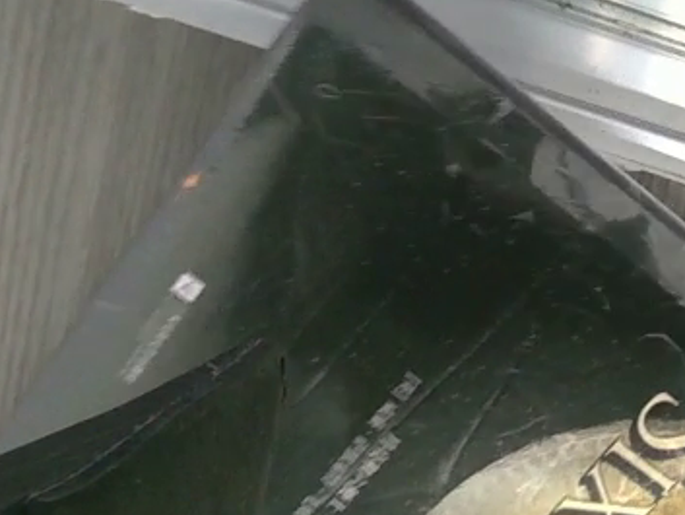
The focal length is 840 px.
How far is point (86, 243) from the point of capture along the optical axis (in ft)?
0.696

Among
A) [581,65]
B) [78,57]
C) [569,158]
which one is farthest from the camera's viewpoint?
[581,65]

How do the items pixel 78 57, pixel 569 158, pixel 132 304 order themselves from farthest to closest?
1. pixel 78 57
2. pixel 132 304
3. pixel 569 158

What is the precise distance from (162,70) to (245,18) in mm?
22

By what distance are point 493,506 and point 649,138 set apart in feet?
0.334

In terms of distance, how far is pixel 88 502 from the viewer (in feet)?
0.307

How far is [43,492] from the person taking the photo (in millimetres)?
90

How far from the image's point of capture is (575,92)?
23.0cm

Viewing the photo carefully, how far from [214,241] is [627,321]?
80 millimetres

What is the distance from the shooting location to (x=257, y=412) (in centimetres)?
14.3

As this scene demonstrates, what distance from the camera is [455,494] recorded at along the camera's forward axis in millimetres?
167

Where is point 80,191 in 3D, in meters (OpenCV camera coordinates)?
(-0.058, -0.015, 0.210)

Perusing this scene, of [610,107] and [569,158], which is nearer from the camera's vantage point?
[569,158]

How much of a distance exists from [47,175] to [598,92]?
0.463 ft

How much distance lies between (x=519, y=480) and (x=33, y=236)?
0.125 m

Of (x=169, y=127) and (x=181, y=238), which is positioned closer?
(x=181, y=238)

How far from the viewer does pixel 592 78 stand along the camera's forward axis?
0.750 feet

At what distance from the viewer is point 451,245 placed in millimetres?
158

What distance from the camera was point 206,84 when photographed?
7.85 inches

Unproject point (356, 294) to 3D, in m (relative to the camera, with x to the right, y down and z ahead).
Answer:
(0.003, 0.007, 0.163)

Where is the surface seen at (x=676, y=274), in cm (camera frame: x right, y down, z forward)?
(6.3, 0.3, 15.1)

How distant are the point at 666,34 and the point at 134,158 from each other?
0.143 meters

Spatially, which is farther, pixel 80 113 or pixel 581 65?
pixel 581 65
